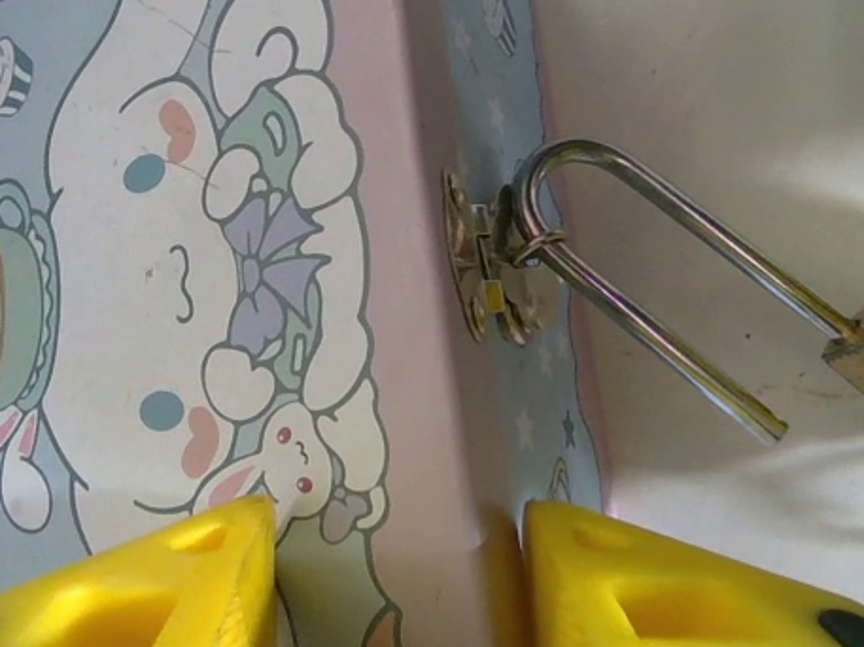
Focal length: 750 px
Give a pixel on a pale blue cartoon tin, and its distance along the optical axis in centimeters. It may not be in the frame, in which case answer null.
(163, 190), 10 centimetres

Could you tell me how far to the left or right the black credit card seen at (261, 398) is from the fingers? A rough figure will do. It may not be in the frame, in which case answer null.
null

